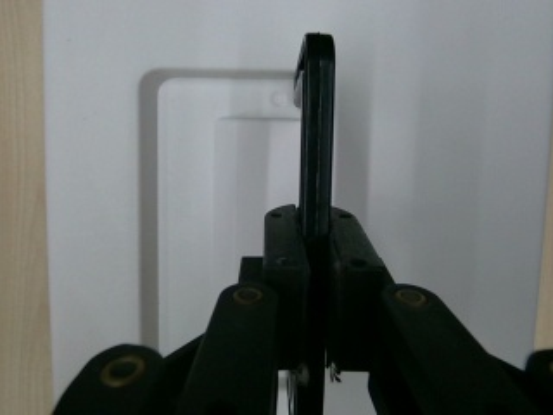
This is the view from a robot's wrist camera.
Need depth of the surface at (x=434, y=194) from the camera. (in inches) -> 11.4 inches.
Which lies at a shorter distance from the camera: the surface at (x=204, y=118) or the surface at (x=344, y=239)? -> The surface at (x=344, y=239).
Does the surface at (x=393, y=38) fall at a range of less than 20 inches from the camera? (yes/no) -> Yes.
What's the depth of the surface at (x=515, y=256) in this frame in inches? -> 11.7 inches.
